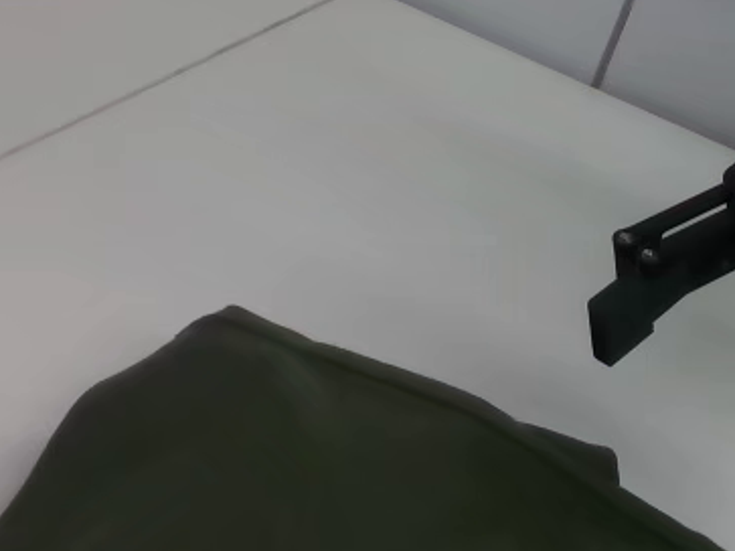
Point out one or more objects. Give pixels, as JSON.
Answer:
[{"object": "shirt", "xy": [308, 535]}]

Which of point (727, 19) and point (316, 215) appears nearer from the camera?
point (316, 215)

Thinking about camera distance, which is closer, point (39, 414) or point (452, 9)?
point (39, 414)

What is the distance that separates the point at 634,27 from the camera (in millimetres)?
772

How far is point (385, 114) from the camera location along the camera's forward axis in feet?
2.239

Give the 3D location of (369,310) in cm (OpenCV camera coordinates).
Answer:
(0.1, 1.5, 52.5)

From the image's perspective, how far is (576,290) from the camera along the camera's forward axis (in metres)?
0.584

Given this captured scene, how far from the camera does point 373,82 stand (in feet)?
2.339

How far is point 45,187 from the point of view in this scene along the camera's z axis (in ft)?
1.754

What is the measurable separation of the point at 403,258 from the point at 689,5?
12.03 inches

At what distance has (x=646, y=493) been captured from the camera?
1.568 ft

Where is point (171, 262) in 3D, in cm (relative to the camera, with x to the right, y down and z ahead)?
(-8.1, -0.6, 51.5)

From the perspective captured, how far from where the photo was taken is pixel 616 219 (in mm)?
652

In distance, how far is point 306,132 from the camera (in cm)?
64.0

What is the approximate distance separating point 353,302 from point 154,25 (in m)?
0.252

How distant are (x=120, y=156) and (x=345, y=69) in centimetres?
18.7

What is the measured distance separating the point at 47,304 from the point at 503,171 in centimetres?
27.9
